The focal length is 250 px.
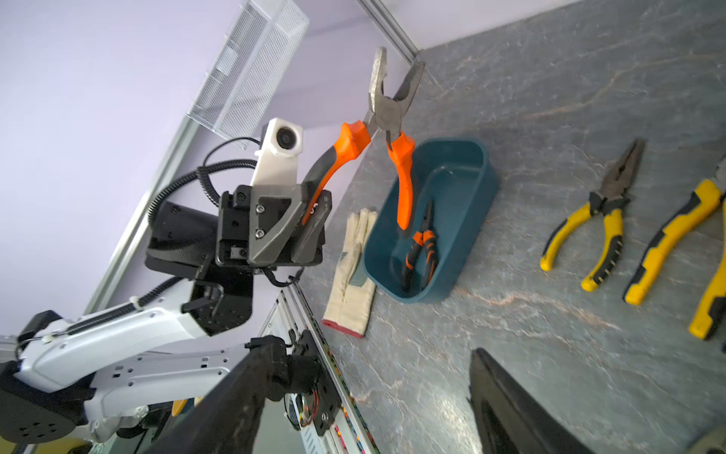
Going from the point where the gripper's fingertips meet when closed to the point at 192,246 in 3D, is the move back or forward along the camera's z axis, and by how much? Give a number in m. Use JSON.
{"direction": "forward", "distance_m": 0.139}

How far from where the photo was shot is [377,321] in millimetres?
461

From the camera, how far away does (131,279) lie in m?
0.591

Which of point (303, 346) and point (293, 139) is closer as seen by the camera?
point (293, 139)

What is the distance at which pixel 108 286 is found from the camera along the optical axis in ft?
1.846

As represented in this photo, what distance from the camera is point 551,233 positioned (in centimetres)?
30.8

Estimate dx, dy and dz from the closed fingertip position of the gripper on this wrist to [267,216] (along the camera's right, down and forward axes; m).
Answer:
(-0.080, -0.054, 0.113)

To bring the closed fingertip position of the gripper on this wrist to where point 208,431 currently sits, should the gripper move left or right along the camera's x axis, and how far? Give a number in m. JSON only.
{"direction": "left", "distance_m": 0.039}

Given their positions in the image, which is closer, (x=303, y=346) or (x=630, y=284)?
(x=630, y=284)

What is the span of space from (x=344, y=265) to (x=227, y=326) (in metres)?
0.296

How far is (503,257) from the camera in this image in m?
0.338

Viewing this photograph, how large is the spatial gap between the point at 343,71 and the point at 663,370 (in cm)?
73.5

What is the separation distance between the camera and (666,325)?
0.715ft

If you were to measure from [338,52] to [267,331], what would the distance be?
29.51 inches

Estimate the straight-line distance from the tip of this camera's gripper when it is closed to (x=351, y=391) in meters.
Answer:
0.418

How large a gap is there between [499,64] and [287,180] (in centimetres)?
45.7

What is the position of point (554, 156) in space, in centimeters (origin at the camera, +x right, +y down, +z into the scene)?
(25.1, -7.9, 33.7)

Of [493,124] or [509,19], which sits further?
[509,19]

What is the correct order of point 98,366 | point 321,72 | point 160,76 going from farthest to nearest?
1. point 321,72
2. point 160,76
3. point 98,366

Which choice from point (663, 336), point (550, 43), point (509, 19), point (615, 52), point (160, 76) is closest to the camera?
point (663, 336)

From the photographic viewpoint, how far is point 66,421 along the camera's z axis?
0.908ft

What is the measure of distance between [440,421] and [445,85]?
580mm

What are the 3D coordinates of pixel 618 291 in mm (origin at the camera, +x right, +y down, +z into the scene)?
(247, 64, 248)

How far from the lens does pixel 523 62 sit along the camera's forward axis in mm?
433

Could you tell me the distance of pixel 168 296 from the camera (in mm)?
274

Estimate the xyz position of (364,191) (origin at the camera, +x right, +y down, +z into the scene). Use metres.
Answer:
(0.001, -0.069, 0.650)

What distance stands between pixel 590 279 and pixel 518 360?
0.360ft
